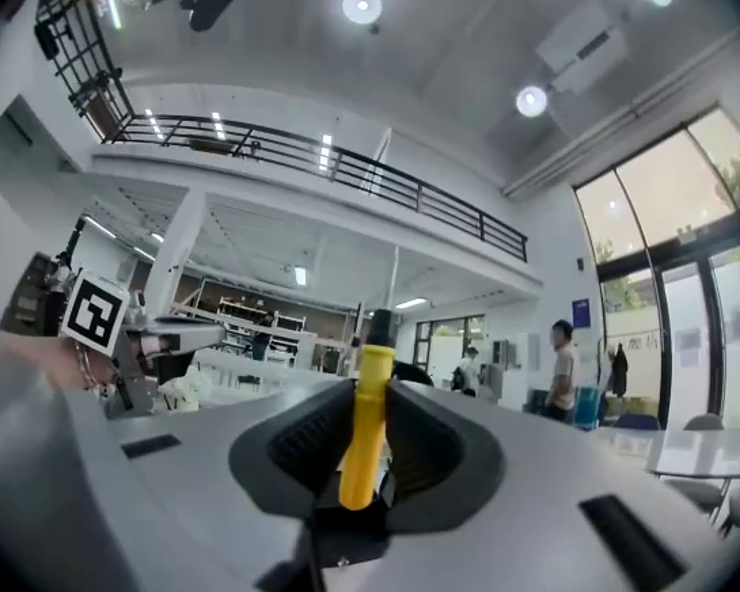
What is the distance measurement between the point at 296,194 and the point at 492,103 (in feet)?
14.123

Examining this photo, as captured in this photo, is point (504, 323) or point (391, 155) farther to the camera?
point (504, 323)

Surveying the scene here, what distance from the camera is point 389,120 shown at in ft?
9.829

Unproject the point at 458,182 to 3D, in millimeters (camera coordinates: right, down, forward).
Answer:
(1730, -2205, 3466)

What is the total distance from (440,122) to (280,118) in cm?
418.3

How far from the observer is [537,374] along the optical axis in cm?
301.2

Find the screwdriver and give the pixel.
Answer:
(370, 413)

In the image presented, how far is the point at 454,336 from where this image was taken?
5.761 meters

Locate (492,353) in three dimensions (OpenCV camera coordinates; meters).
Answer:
(2.403, 1.176, 3.653)

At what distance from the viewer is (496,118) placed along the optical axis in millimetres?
2985

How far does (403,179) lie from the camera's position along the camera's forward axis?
119.30 inches

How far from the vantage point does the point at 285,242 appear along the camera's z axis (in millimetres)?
3397

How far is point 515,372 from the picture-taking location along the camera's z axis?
3.131m

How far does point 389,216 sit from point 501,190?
353.3 centimetres

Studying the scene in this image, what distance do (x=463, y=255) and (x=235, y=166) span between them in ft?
10.296

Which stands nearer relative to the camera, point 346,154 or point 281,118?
point 346,154

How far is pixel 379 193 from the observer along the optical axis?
265.0 centimetres

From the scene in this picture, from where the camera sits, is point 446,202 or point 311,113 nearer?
point 446,202
